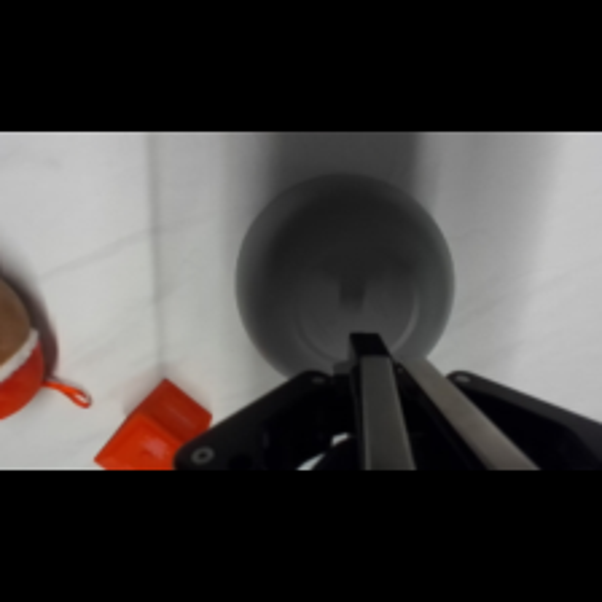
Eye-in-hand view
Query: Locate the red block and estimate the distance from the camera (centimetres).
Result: (151, 431), 24.7 cm
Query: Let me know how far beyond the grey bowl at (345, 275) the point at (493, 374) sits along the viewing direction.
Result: approx. 9.3 cm
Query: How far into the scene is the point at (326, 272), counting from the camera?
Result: approx. 21.0 cm
